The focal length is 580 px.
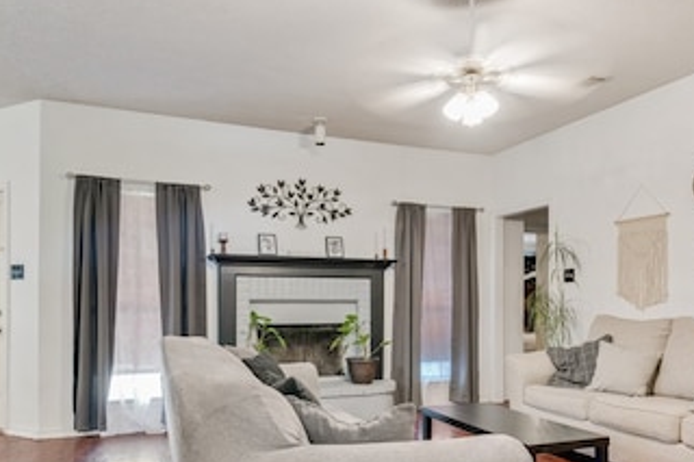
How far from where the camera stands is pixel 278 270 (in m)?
5.34

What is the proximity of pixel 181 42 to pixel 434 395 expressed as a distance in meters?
4.16

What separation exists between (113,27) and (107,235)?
75.7 inches

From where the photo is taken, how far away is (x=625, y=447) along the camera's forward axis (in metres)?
3.43

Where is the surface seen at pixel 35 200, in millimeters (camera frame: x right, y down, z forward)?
(-2544, -222, 4772)

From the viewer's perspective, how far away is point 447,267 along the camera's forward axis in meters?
6.16

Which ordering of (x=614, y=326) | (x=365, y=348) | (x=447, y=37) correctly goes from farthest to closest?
(x=365, y=348) > (x=614, y=326) > (x=447, y=37)

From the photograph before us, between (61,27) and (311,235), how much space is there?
2786mm

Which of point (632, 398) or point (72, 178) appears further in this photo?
point (72, 178)

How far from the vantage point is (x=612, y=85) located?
4.49 m

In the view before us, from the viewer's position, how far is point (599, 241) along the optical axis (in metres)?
5.02

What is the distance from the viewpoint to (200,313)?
5.02 metres

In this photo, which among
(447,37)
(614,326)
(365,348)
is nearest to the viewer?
(447,37)

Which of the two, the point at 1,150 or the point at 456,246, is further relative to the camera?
the point at 456,246

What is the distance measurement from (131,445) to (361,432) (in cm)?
328

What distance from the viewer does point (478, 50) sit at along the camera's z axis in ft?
12.5

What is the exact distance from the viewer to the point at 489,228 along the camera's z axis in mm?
6377

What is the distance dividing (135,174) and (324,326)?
85.0 inches

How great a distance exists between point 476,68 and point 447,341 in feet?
11.0

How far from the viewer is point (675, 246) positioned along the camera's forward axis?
14.2ft

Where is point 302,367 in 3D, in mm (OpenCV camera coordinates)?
(-329, 1025, 4177)

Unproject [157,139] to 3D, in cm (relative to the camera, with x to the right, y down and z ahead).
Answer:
(-166, -76, 517)

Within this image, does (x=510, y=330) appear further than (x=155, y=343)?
Yes
